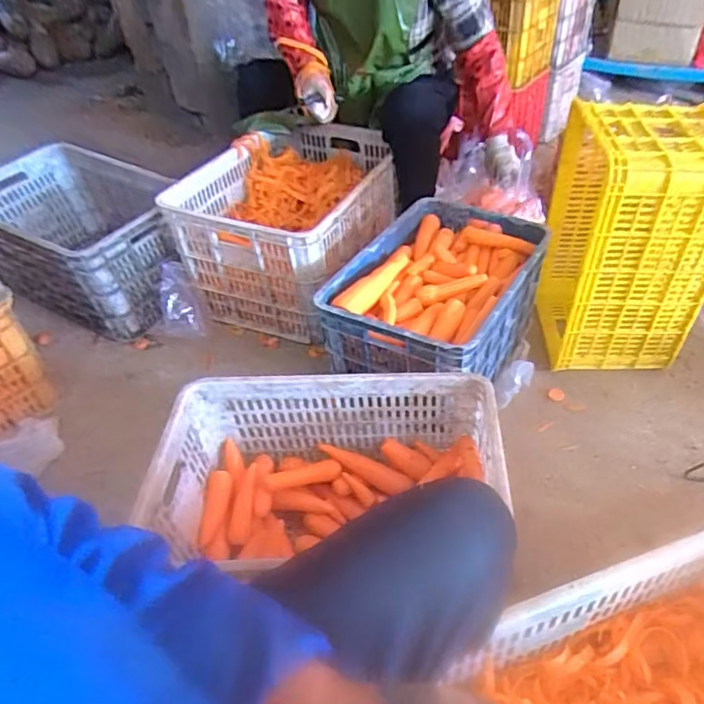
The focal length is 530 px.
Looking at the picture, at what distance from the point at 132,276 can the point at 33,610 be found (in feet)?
4.272

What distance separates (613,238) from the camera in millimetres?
1036

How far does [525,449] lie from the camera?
1.129 meters

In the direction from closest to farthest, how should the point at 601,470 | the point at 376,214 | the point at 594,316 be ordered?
the point at 601,470 < the point at 594,316 < the point at 376,214

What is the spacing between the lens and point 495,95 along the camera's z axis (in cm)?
152.9

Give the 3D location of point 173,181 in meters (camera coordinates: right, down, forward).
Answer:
(-0.454, -0.435, 1.571)

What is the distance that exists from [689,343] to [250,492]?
118.4 cm

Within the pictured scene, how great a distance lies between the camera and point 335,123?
1.725m

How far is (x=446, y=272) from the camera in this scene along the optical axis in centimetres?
125.3

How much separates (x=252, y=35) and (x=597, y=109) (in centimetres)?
132.7

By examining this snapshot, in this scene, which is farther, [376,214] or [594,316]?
[376,214]

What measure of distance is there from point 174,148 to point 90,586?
2456 millimetres

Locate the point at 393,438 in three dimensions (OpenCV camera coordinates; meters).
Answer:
(0.082, 0.169, 0.999)

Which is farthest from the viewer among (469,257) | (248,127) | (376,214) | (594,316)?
(248,127)

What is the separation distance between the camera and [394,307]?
1.173 m

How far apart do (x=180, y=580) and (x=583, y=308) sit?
1053mm

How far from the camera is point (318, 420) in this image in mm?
995

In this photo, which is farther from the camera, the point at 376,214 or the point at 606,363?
the point at 376,214

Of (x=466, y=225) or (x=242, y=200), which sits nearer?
(x=466, y=225)

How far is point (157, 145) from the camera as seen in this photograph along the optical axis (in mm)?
2529

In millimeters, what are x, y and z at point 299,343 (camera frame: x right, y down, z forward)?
(-128, -14, 1443)

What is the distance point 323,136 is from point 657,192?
106.6 centimetres

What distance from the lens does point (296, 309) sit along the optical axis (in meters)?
1.374
